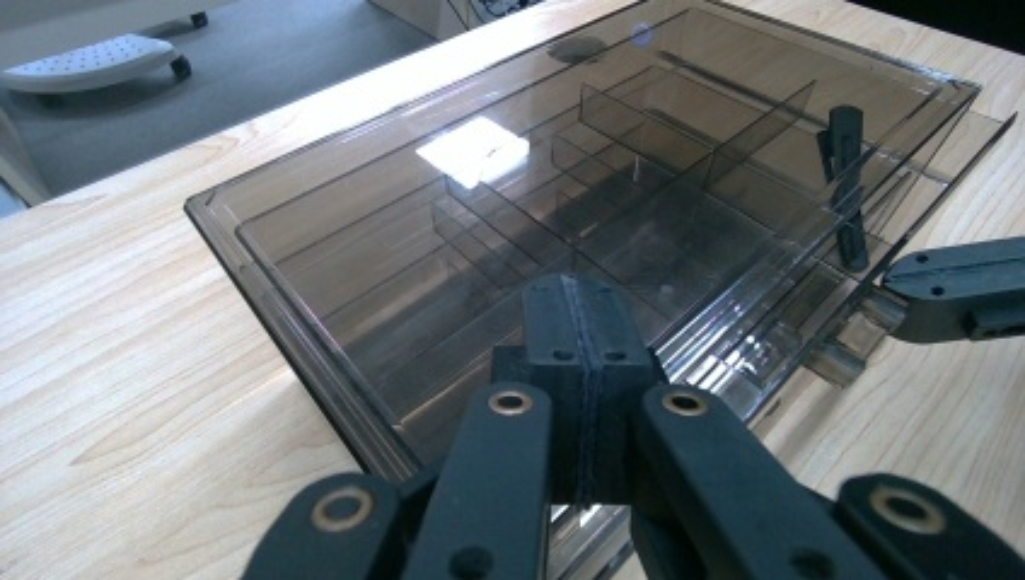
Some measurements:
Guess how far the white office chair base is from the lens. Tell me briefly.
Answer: About 134.8 cm from the camera.
